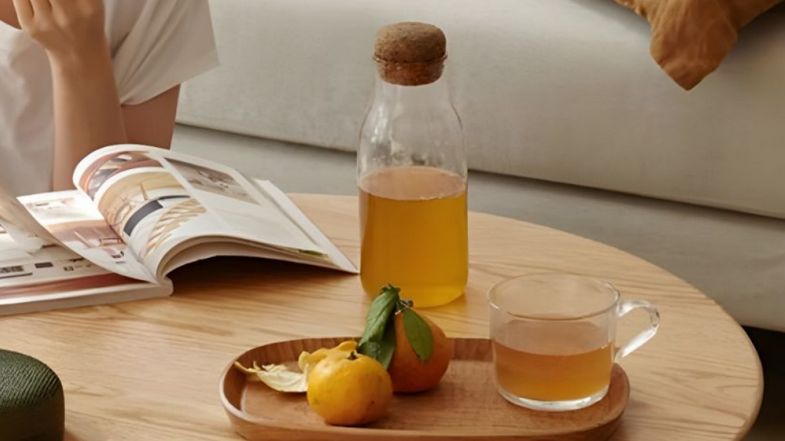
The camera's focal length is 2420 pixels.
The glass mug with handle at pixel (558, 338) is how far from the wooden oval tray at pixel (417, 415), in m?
0.121
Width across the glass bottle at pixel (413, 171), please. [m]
0.085
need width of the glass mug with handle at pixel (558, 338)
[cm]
12.2
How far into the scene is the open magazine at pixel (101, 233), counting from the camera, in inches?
81.7
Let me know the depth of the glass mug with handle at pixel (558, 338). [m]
1.734
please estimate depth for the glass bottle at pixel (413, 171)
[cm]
193.1
